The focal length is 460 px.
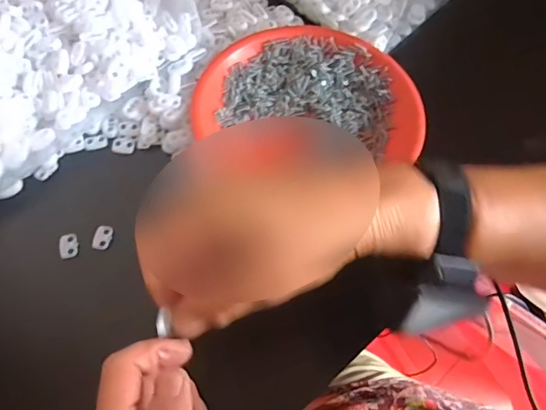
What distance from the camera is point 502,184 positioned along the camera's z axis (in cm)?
25.5

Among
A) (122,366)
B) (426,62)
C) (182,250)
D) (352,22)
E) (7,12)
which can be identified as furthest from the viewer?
(426,62)

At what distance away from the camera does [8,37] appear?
39.5 centimetres

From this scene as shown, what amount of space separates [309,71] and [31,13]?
0.251 meters

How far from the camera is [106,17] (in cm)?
40.9

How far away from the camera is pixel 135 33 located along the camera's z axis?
1.354ft

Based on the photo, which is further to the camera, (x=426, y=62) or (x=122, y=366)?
(x=426, y=62)

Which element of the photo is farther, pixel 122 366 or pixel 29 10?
pixel 29 10

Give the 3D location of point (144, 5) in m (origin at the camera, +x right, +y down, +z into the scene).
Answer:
(-0.118, -0.183, 0.425)

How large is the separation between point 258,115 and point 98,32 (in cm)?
15.7

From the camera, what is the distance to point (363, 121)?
0.416m

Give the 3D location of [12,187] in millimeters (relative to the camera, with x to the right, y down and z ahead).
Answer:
(-213, -14, 380)

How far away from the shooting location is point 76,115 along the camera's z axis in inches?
15.42

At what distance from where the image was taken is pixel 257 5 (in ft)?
1.559

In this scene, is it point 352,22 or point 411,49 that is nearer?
point 352,22

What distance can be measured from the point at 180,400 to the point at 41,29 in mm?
342

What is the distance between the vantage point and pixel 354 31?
0.455 metres

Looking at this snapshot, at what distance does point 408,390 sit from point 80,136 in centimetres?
36.8

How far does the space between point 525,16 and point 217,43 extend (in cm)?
42.3

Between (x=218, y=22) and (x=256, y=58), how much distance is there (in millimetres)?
64

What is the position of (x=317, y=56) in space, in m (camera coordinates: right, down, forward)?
(0.042, -0.140, 0.437)

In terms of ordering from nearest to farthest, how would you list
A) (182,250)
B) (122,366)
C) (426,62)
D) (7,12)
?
(182,250)
(122,366)
(7,12)
(426,62)

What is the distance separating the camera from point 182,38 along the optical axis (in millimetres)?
422
